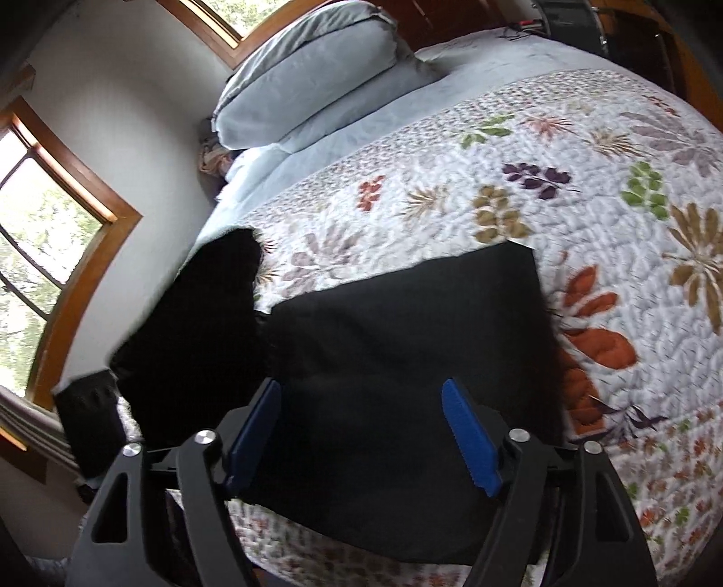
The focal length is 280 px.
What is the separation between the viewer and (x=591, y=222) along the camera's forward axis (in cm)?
18.2

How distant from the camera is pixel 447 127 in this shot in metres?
0.434

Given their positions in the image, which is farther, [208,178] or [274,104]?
[208,178]

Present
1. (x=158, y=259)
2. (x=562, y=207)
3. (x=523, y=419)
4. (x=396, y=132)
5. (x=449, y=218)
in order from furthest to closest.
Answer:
(x=158, y=259)
(x=396, y=132)
(x=449, y=218)
(x=562, y=207)
(x=523, y=419)

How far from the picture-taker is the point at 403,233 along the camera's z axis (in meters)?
0.342

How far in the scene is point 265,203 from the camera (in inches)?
31.16

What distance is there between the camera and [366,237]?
39.3 cm

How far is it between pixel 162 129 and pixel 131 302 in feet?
4.429

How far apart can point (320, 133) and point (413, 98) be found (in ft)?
1.190

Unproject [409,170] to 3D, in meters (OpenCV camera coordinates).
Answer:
(0.081, -0.229, 0.423)

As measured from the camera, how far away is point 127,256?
1.212 meters

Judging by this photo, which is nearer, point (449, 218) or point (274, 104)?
point (449, 218)

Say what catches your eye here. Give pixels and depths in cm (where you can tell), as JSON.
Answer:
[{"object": "pillow", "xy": [312, 76], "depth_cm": 65.5}, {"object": "quilt", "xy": [609, 190]}, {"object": "pants", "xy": [406, 342]}]

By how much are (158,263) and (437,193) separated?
5.820 feet

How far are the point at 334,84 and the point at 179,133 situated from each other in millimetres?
1718

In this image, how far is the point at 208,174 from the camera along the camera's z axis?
175.8 centimetres

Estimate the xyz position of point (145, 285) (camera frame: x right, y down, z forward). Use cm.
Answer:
(-132.5, -12.7, 132.5)

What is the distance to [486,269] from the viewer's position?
183 millimetres
